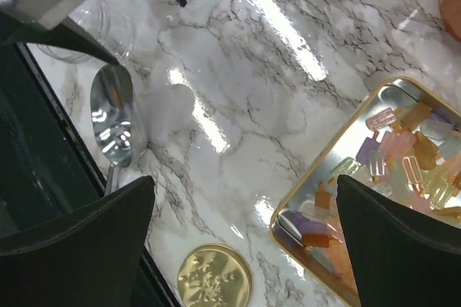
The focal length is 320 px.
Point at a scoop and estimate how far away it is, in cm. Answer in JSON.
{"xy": [121, 137], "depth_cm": 33.2}
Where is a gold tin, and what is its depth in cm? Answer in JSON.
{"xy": [215, 278], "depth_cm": 34.5}
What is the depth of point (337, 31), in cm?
32.1
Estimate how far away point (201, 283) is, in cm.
34.8
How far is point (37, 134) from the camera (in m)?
0.40
